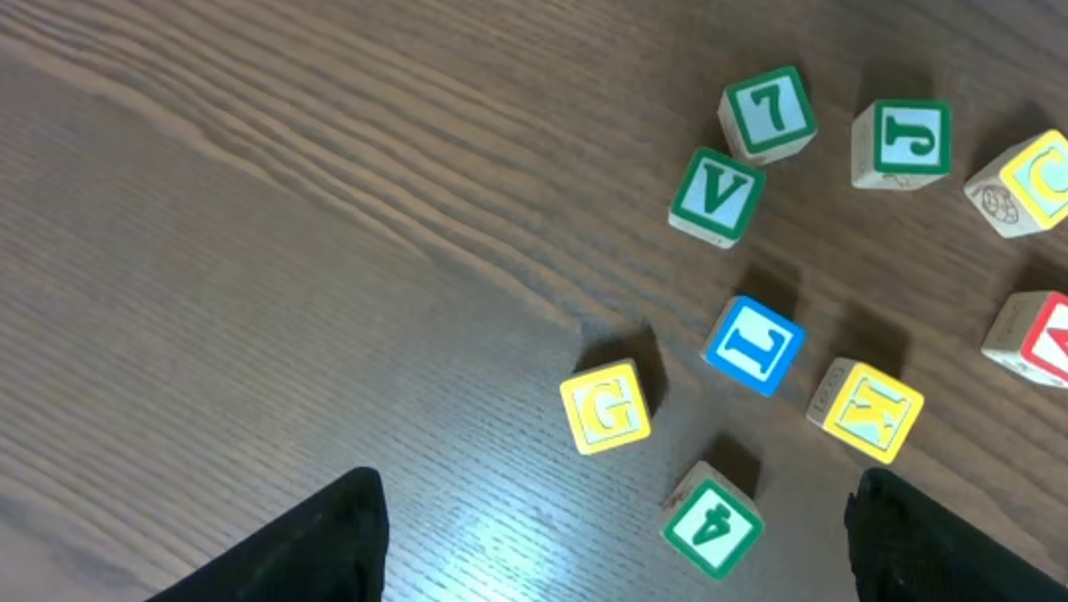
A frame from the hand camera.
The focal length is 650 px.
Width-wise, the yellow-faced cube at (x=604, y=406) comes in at 1.2in.
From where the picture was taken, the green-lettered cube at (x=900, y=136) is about 10.0in away.
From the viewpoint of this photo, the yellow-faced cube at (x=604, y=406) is 10.0in away.
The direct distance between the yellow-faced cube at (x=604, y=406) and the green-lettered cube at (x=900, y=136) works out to 6.2in.
